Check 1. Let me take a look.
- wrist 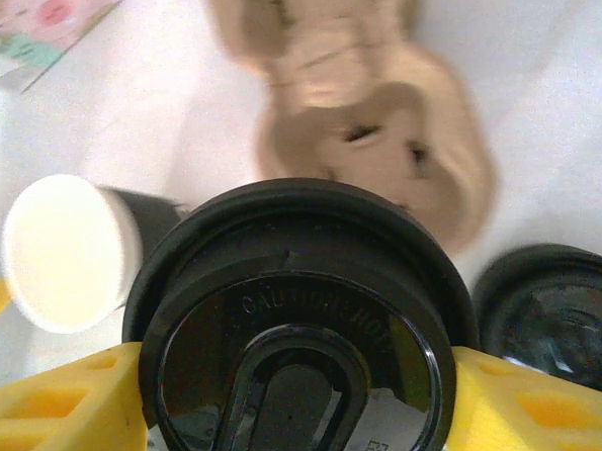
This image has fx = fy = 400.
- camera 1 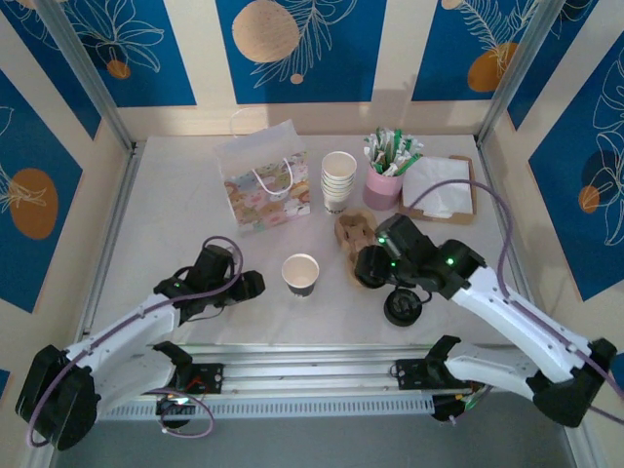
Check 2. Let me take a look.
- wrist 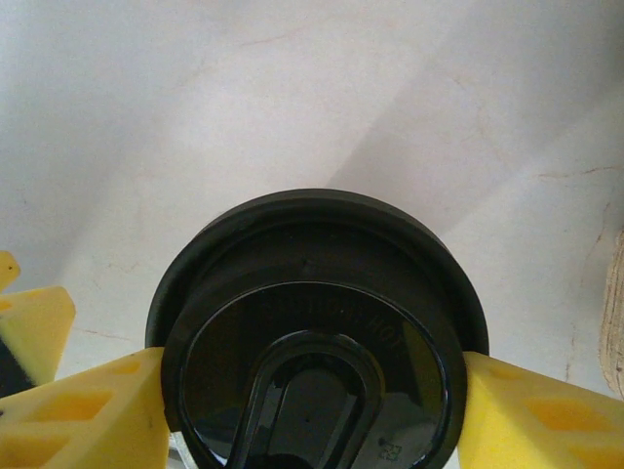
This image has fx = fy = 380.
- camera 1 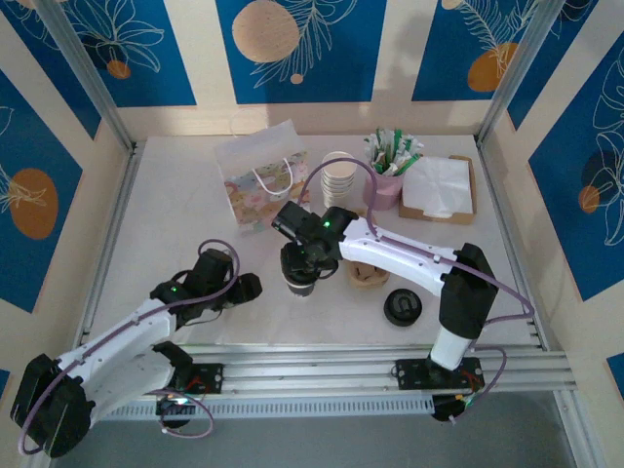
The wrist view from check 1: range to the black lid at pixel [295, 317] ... 8.2 cm.
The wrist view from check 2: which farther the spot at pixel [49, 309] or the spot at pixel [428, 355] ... The spot at pixel [49, 309].
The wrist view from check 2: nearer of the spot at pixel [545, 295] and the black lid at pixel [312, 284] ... The black lid at pixel [312, 284].
